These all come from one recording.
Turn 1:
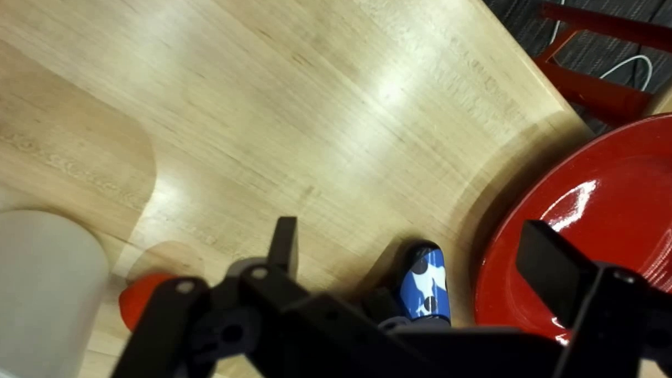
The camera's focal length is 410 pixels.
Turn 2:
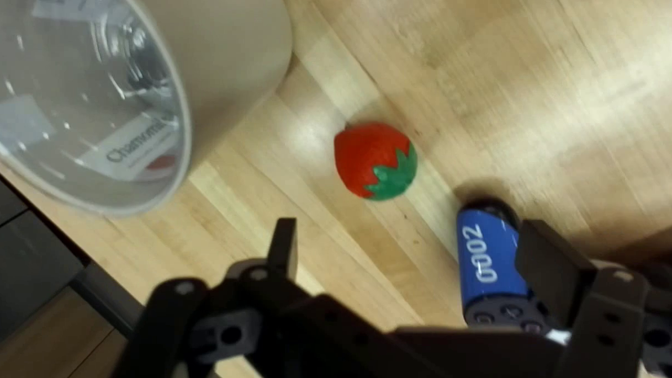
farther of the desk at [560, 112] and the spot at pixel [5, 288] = spot at pixel [5, 288]
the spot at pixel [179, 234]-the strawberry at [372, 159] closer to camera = strawberry at [372, 159]
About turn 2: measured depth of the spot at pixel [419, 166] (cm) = 24.6
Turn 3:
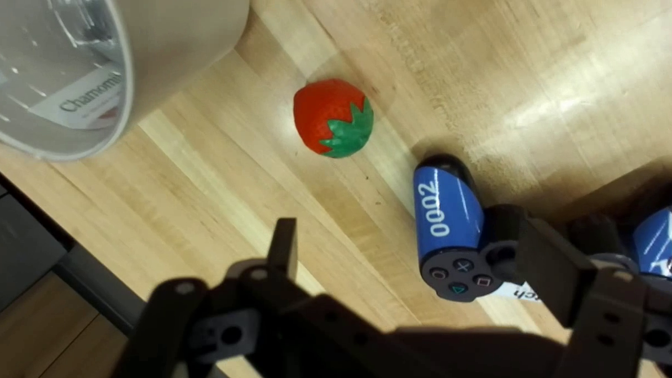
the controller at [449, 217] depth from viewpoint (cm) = 22.9
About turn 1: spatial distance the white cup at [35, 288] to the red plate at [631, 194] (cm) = 41.3
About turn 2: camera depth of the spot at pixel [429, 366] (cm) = 7.3
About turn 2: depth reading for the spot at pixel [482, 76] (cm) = 21.1
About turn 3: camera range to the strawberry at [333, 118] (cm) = 21.3
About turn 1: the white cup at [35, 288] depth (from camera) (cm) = 19.5
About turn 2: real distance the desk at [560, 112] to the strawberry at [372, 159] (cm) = 9.9
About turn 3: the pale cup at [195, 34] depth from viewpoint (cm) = 17.4
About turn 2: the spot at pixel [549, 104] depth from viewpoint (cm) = 20.9
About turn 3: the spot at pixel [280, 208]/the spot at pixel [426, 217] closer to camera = spot at pixel [426, 217]
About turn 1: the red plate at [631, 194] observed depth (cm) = 33.2
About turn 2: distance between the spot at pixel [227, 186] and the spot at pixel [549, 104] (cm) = 21.3
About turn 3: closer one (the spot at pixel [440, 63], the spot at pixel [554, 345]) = spot at pixel [554, 345]
